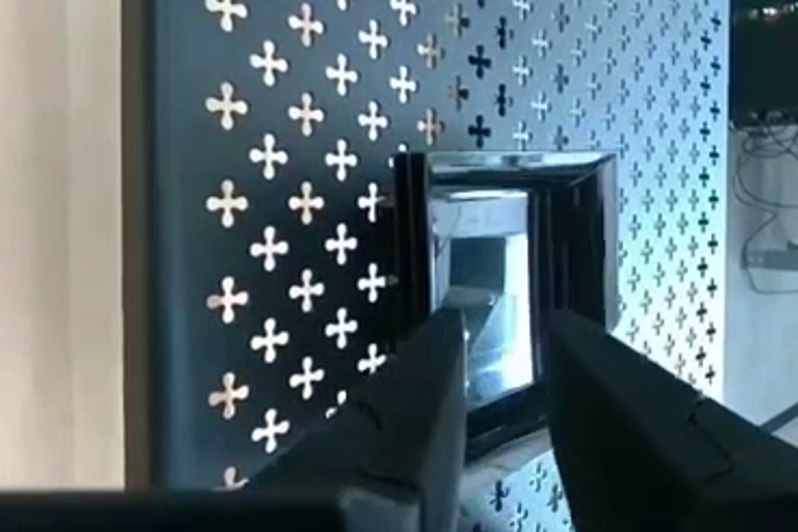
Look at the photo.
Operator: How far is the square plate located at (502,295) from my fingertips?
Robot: 4.8 centimeters.
